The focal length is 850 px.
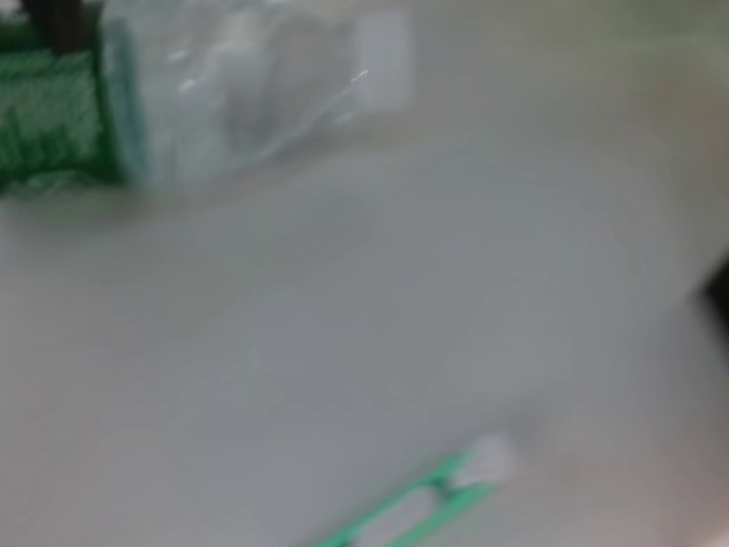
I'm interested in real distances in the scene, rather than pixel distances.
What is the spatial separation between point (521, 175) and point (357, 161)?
2.40 inches

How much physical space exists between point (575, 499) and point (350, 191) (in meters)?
0.133

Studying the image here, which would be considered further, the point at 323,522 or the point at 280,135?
the point at 280,135

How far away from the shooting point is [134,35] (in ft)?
0.922

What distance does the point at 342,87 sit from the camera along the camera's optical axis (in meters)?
0.320

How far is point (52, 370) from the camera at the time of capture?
291 mm

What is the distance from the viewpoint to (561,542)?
266mm

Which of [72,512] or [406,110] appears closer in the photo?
[72,512]

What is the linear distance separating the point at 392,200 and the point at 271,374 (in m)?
0.078

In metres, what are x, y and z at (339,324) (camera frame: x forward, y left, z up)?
(0.294, 0.009, -0.018)

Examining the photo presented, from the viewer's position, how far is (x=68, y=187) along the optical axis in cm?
29.3

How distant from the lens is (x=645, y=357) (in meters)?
0.287

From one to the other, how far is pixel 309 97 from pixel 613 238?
0.125m

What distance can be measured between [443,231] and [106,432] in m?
0.134

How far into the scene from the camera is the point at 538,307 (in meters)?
0.294

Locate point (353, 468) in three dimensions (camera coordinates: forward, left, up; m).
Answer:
(0.276, 0.004, -0.064)

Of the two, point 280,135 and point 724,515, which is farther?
point 280,135

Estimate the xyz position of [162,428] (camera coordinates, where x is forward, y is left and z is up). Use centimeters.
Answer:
(28.2, 6.7, -5.1)

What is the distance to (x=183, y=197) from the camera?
0.315 m

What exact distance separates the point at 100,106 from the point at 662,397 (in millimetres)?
205

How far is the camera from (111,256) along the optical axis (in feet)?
1.008
